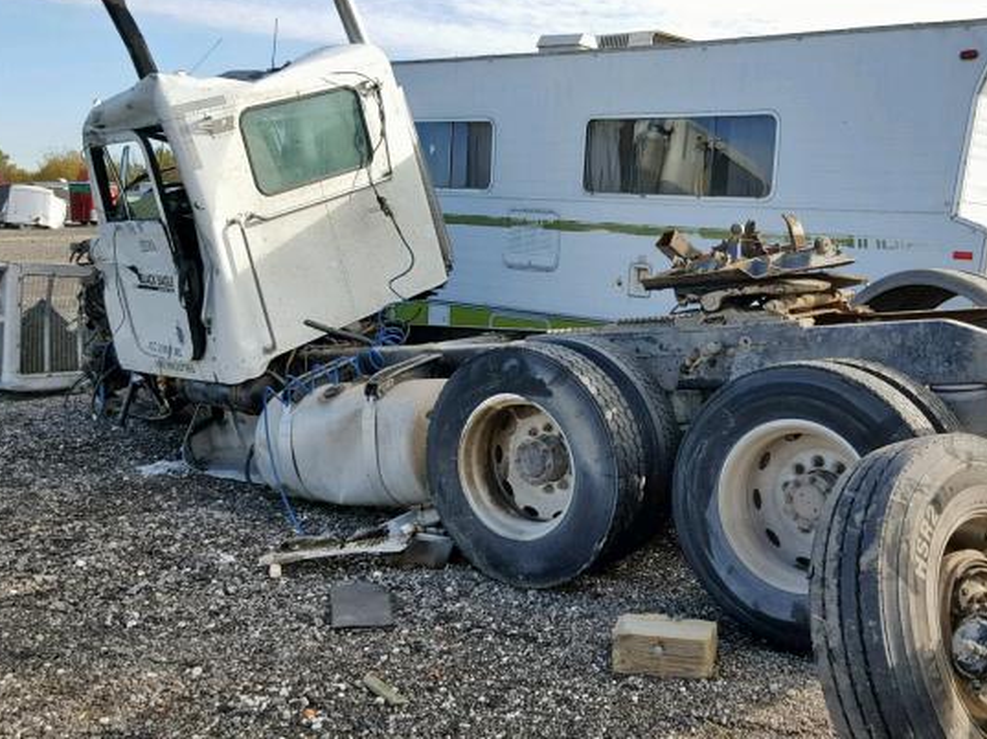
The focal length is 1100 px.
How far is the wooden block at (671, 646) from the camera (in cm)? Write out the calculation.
Opposite edges: (611, 641), (717, 650)
Actual size ≈ 36.2 cm
Size in the image = √((717 − 611)² + (650 − 641)²) = 106 px
Distance = focal length × actual size ÷ size in the image = 1100 × 36.2 ÷ 106 = 375.7 cm
